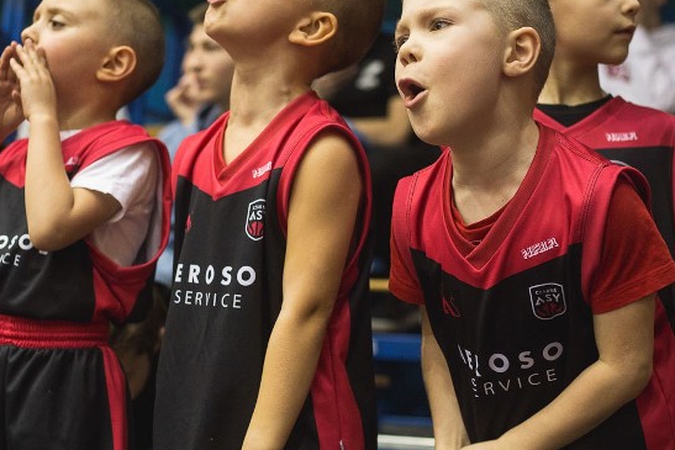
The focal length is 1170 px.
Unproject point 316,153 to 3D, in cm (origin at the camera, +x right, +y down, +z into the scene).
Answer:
(-3, -11, 184)

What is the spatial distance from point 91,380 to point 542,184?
882mm

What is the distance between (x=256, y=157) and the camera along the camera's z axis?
188cm

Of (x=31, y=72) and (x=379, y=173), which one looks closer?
(x=31, y=72)

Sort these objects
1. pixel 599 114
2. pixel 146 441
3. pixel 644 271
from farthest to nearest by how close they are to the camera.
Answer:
pixel 146 441
pixel 599 114
pixel 644 271

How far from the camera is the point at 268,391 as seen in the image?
5.69 feet

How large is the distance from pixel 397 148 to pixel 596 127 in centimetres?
160

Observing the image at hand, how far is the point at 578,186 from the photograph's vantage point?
1.59 metres

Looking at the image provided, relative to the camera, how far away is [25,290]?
79.5 inches

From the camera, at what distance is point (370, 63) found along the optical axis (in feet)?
13.8

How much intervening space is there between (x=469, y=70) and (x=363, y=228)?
38 cm

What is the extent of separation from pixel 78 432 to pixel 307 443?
46 cm

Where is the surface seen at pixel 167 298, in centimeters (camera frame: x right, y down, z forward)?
(-42, 18, 287)

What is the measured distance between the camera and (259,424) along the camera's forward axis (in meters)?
1.73

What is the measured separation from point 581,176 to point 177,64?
3596 mm

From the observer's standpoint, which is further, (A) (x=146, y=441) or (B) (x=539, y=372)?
(A) (x=146, y=441)

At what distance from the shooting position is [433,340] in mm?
1770

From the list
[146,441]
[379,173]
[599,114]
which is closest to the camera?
[599,114]

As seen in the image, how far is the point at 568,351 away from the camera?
1.62 meters

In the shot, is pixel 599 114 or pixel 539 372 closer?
pixel 539 372

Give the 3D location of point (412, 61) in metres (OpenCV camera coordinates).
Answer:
(0.11, -0.23, 1.66)

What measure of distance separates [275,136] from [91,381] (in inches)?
21.5

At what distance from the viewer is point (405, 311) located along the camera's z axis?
350cm
